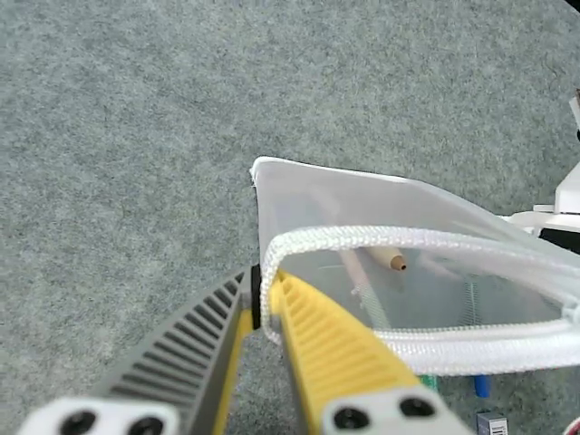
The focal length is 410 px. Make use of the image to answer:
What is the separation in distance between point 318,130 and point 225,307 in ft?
0.788

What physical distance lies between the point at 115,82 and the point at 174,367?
267 millimetres

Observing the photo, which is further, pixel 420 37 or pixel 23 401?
pixel 420 37

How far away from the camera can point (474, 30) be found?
0.376 m

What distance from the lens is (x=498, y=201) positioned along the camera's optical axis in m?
0.362

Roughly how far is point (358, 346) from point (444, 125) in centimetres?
30.8

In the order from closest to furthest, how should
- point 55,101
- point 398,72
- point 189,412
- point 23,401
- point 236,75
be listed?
point 189,412 < point 23,401 < point 55,101 < point 236,75 < point 398,72

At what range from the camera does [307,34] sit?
0.339 meters

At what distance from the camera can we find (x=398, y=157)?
0.345 metres

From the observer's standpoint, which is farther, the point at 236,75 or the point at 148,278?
the point at 236,75

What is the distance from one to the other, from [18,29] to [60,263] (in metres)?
0.168

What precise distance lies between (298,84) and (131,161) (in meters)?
0.143

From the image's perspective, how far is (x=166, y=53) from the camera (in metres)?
0.312

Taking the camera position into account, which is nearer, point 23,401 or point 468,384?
point 23,401

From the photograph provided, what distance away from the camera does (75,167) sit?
28.9 cm

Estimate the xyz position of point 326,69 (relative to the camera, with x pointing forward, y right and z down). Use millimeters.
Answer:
(340, 38, -119)

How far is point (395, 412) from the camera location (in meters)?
0.074

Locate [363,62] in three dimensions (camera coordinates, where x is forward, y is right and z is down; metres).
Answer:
(0.348, 0.070, -0.128)

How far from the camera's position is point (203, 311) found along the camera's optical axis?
0.364 feet

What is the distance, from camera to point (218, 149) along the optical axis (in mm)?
312

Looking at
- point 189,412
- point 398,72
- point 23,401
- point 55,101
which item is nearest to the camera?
point 189,412

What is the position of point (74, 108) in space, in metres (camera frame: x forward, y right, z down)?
(0.293, -0.146, -0.075)

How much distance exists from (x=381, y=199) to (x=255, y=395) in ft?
0.569
